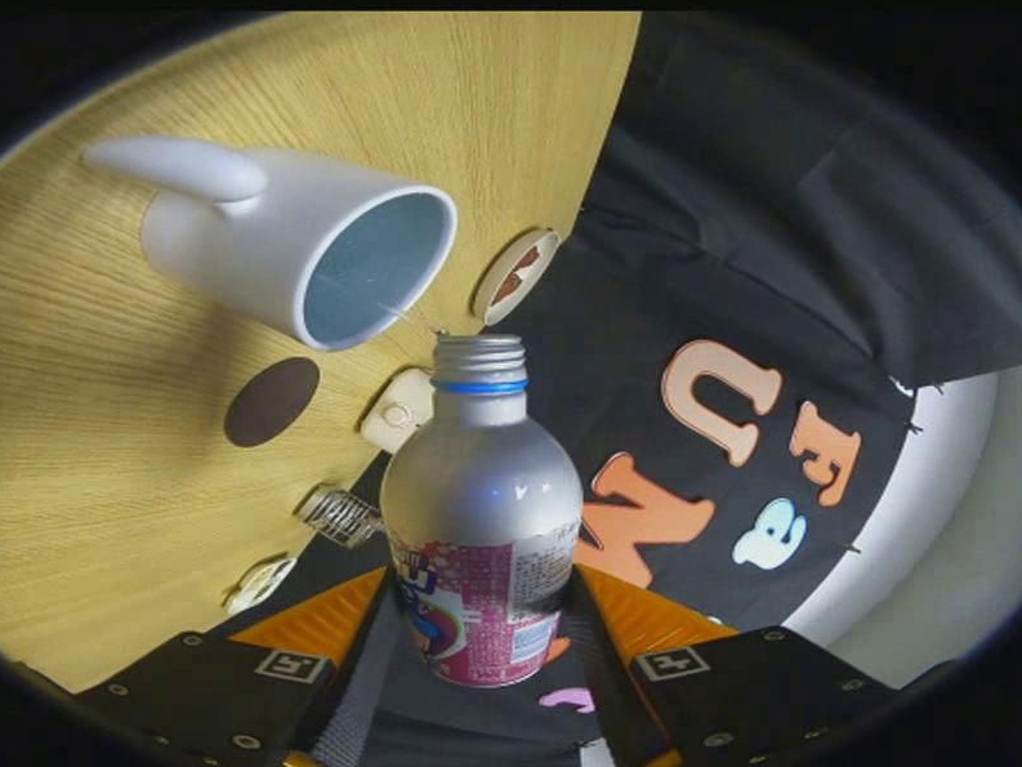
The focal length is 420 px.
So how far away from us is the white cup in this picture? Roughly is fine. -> 99 mm
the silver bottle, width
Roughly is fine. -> 59 mm
